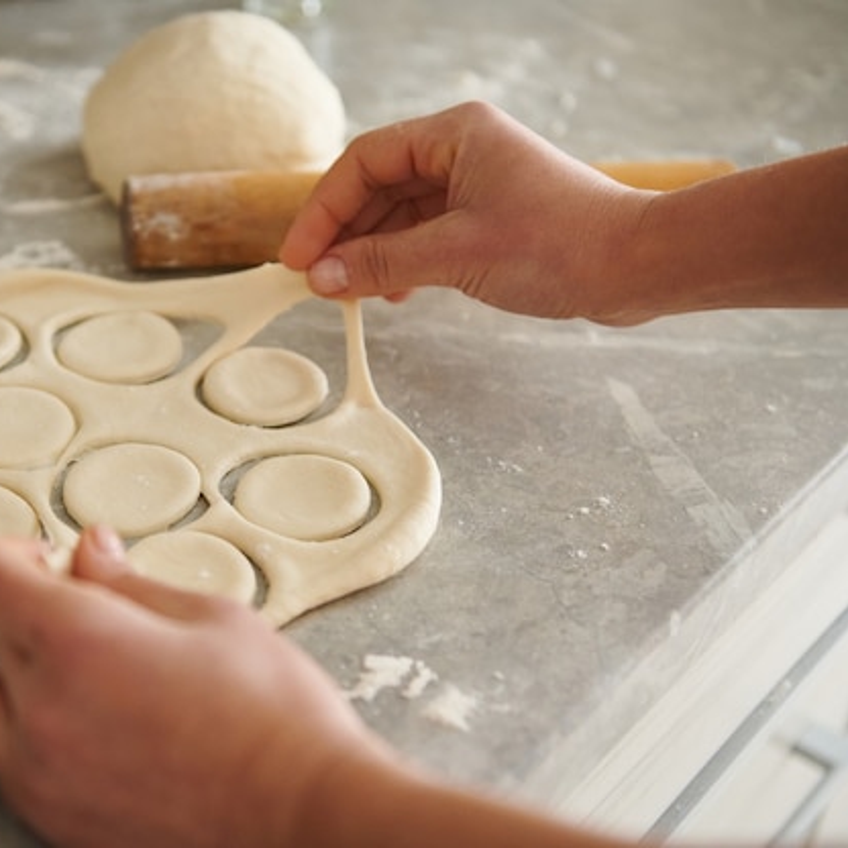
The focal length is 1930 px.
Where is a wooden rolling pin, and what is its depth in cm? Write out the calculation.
Position in the image: (274, 202)
Endpoints: (121, 227), (732, 166)
Apparent size = sqrt((732 - 121)^2 + (227 - 166)^2) = 614 px
Physical size: about 33.6 cm
Distance = focal length * physical size / apparent size = 1930 * 33.6 / 614 = 105.6 cm
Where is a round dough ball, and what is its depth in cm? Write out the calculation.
Position in the image: (210, 102)
Endpoints: (84, 117), (337, 90)
Apparent size = sqrt((337 - 84)^2 + (117 - 90)^2) = 254 px
Physical size: about 14.7 cm
Distance = focal length * physical size / apparent size = 1930 * 14.7 / 254 = 111.7 cm
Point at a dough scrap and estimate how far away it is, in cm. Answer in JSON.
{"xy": [107, 425], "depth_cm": 95.5}
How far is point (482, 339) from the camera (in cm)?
103.3
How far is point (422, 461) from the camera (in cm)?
93.0
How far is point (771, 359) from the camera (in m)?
1.028
